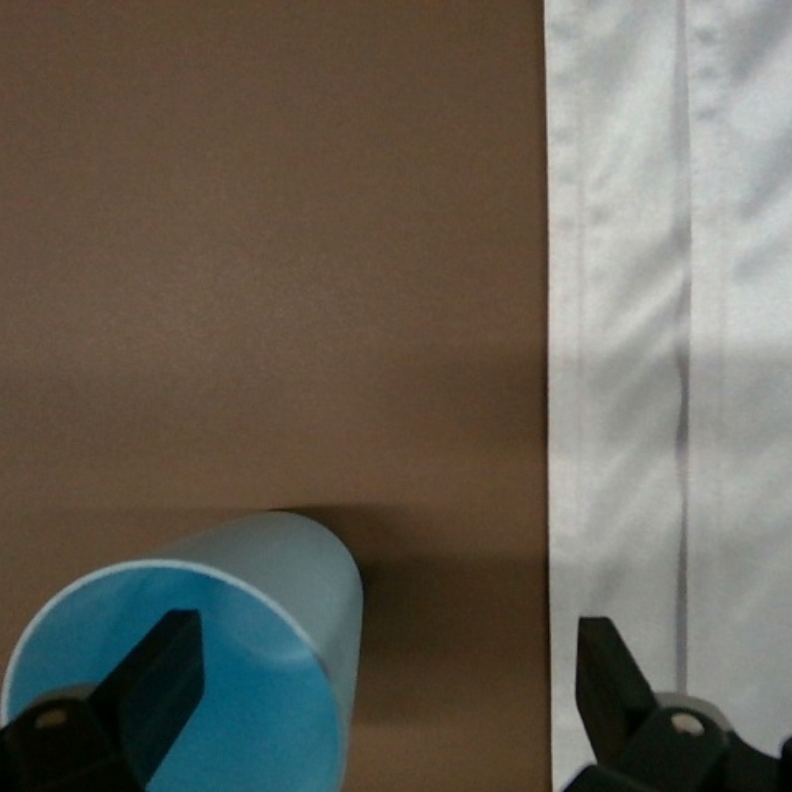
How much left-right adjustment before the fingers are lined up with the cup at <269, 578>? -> left: 2.6 centimeters
